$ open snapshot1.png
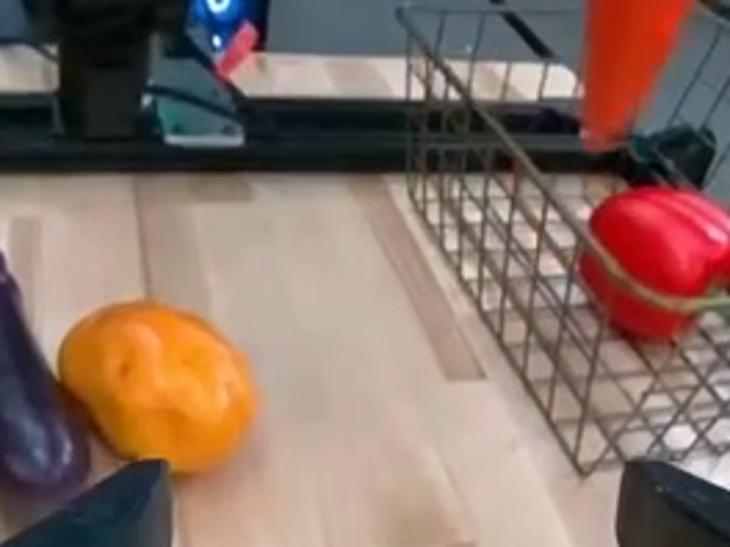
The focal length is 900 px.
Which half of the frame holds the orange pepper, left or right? left
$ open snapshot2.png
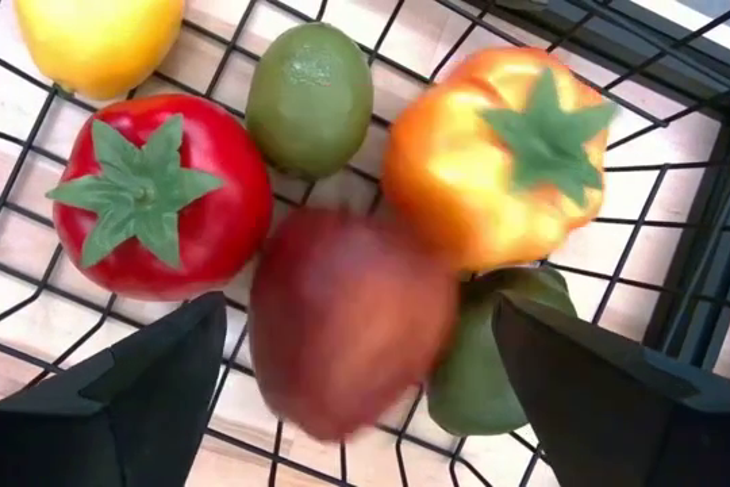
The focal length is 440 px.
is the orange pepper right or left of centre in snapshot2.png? right
